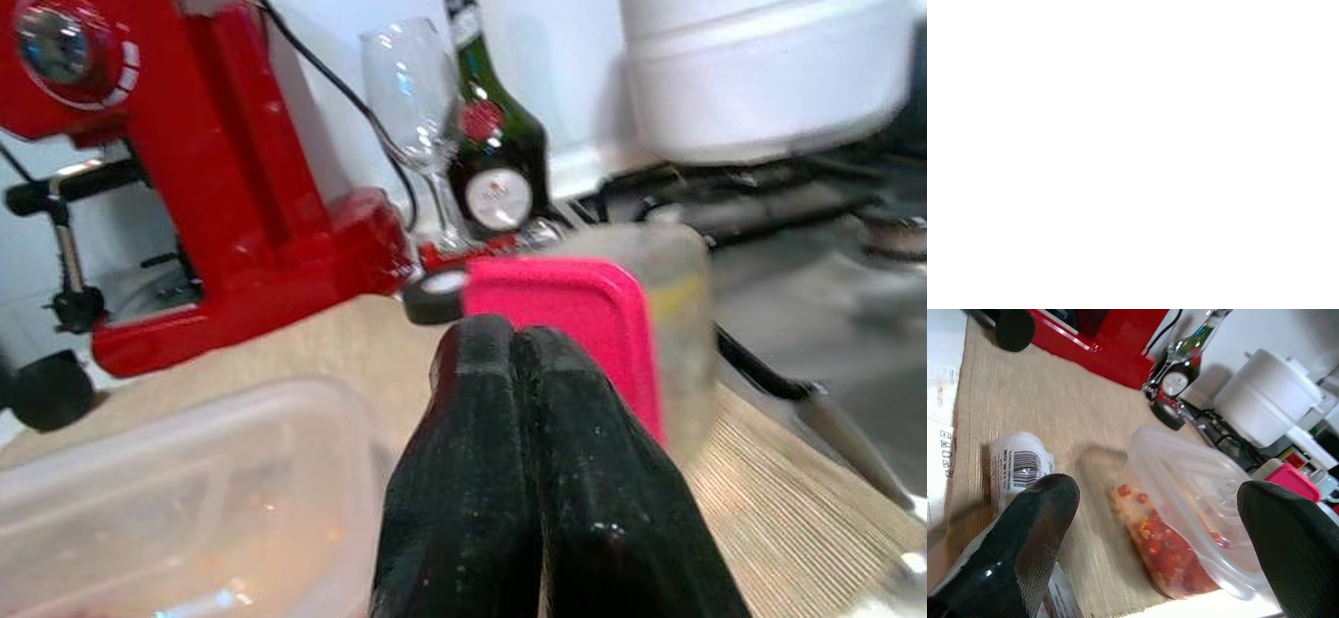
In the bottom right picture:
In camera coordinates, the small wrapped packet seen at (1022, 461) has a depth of 14.3 cm.
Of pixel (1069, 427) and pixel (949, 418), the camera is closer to pixel (949, 418).
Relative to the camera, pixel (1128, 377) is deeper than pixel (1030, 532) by 36.6 cm.
